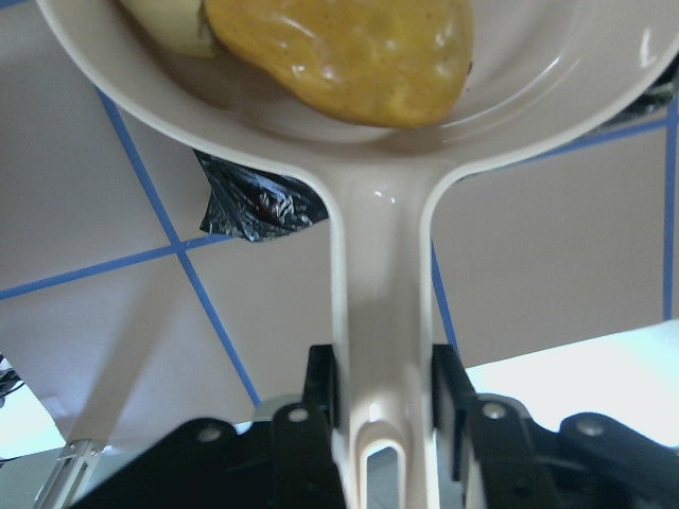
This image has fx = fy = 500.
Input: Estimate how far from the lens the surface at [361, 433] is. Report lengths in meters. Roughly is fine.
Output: 0.15m.
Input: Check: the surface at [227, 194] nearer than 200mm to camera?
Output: No.
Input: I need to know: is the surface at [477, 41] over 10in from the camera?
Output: No.
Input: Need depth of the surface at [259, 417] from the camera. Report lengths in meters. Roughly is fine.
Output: 0.12m.
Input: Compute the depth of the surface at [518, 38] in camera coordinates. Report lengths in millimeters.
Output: 201mm.
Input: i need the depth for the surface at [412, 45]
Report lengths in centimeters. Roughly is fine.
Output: 18cm.
